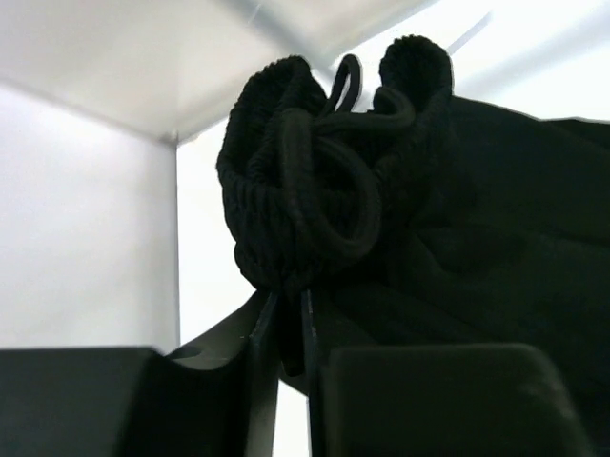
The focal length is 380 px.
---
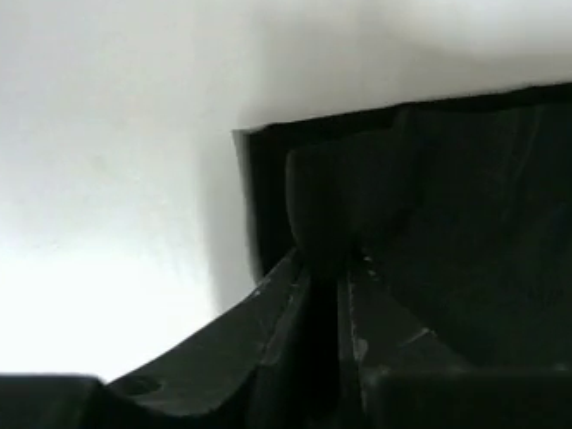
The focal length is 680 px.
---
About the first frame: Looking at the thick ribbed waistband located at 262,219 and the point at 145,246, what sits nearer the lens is the thick ribbed waistband located at 262,219.
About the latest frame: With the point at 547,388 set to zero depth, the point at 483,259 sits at sixteen centimetres.
